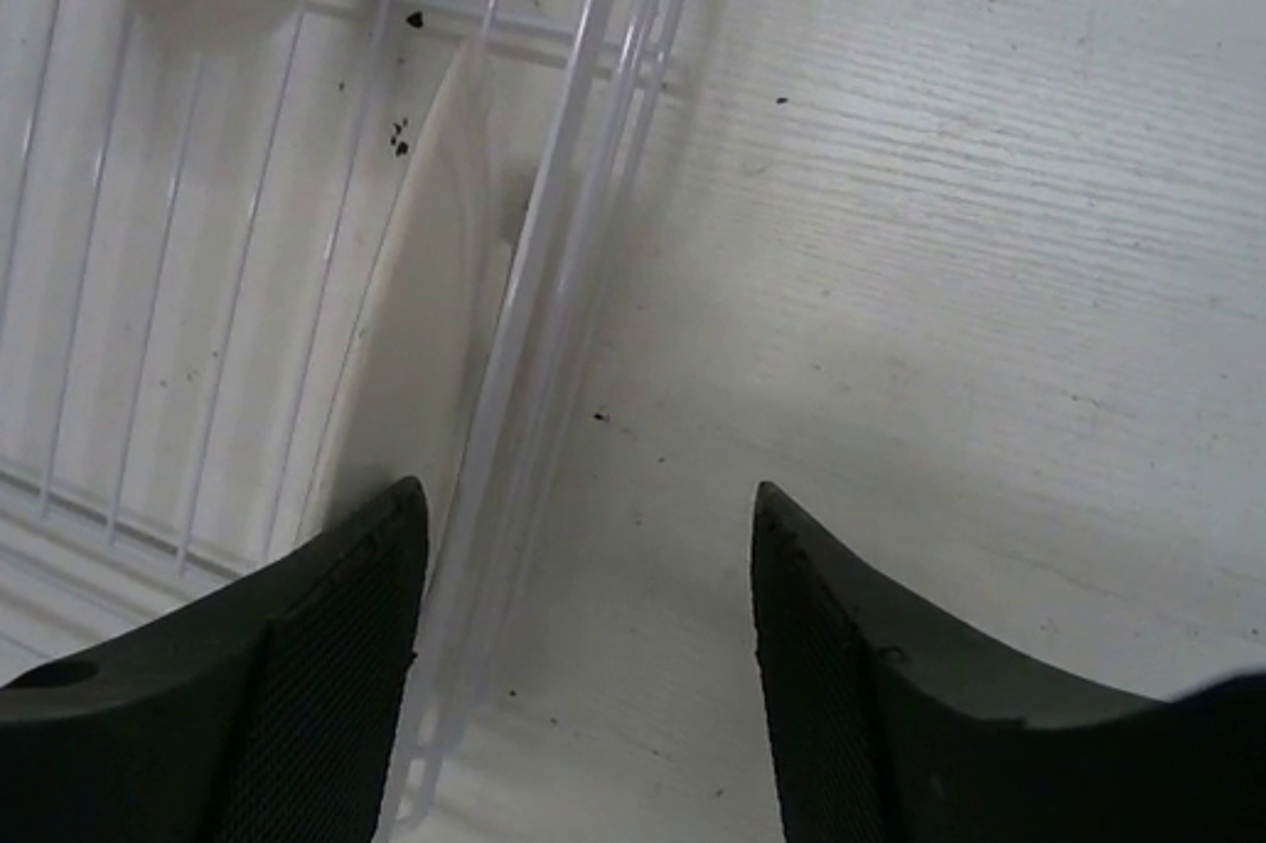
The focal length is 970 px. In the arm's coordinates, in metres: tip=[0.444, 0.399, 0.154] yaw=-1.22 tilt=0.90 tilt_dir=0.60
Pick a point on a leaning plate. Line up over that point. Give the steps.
Leaning plate: at (419, 286)
Where the gripper would land: (747, 443)
Gap right in the image ~ -0.026 m
Gap up in the image ~ 0.034 m
Image right, in the arm's axes = (cos(yaw), sin(yaw)) = (cos(-1.22), sin(-1.22)) = (0.344, -0.939)
Image up, in the arm's axes = (-sin(yaw), cos(yaw)) = (0.939, 0.344)
Move = gap right * image right + gap up * image up = -0.026 * (0.344, -0.939) + 0.034 * (0.939, 0.344) = (0.023, 0.036) m
Goal = tip + move = (0.444, 0.399) + (0.023, 0.036) = (0.467, 0.435) m
Distance to move = sqrt(0.023**2 + 0.036**2) = 0.043 m
Already lined up (within 0.02 m)? 0.043 >= 0.02, so no
